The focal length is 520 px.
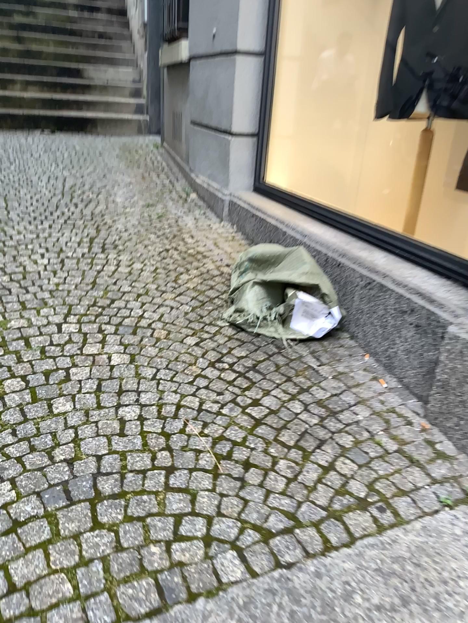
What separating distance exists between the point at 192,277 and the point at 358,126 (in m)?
1.54

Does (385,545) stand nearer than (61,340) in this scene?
Yes

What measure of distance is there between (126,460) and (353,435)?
597 millimetres

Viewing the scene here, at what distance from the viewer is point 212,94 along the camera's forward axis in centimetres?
313

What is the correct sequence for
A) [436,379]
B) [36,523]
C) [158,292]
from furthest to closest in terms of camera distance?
[158,292] → [436,379] → [36,523]

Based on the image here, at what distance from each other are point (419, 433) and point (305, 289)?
2.17ft

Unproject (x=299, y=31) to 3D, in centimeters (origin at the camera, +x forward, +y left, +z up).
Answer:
(279, -36, 146)

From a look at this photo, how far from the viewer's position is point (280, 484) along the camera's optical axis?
4.03ft

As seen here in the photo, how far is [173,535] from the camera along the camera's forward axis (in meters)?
1.07

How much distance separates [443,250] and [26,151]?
3.42 m

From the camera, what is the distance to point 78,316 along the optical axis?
6.14 feet

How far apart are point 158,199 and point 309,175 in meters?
0.93

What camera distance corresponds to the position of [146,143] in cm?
471

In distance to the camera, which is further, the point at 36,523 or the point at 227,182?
the point at 227,182

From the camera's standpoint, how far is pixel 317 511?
1166 mm

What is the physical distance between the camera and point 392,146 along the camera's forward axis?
2.83 meters

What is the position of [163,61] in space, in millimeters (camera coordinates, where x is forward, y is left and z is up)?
(4117, 551, 1931)

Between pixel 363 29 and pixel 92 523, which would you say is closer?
pixel 92 523

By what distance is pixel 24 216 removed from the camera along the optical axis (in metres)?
2.79

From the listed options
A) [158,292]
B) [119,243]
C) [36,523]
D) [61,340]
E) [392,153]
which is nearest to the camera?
[36,523]

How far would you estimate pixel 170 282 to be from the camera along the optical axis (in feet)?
7.18

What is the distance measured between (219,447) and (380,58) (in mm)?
2241

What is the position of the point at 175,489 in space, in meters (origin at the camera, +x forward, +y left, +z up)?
(1.18, 0.13, -0.42)
